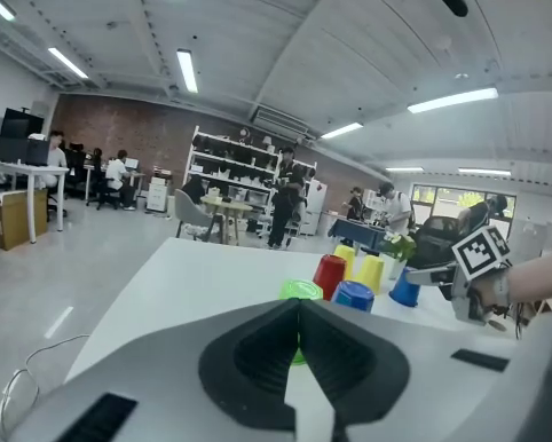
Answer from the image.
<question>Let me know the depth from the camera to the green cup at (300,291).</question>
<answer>The depth is 18.0 centimeters.</answer>
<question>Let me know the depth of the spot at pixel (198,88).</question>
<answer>The depth is 312.4 centimeters.</answer>
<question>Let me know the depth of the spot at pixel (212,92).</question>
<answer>The depth is 320.1 centimeters.</answer>
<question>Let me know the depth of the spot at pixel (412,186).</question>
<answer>The depth is 433.5 centimeters.</answer>
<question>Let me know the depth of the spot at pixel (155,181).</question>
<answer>The depth is 335.3 centimeters.</answer>
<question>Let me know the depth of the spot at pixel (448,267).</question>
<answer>The depth is 21.9 centimeters.</answer>
